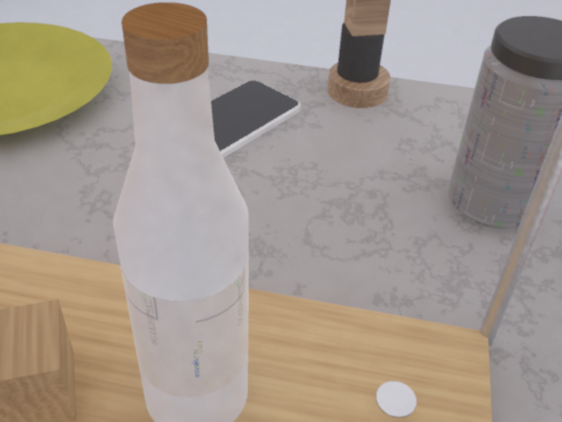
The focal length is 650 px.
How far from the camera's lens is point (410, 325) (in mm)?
424

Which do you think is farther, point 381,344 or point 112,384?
point 381,344

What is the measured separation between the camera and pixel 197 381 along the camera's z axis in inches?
12.76

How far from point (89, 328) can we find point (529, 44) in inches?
13.43

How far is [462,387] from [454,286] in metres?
0.092

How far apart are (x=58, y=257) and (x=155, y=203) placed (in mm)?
230

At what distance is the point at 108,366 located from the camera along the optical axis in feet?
1.286

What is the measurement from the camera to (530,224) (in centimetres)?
35.3

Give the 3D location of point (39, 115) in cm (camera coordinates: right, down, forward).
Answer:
(-22.0, -8.7, 59.0)

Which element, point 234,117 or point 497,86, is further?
point 234,117

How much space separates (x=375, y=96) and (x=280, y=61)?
1687mm

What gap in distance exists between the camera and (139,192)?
0.261 meters

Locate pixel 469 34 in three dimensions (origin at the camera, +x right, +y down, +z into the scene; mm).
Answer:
(720, -673, 2473)

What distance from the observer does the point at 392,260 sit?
481 millimetres

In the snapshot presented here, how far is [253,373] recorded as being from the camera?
0.392 meters

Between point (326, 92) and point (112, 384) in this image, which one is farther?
point (326, 92)

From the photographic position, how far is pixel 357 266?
0.475 m
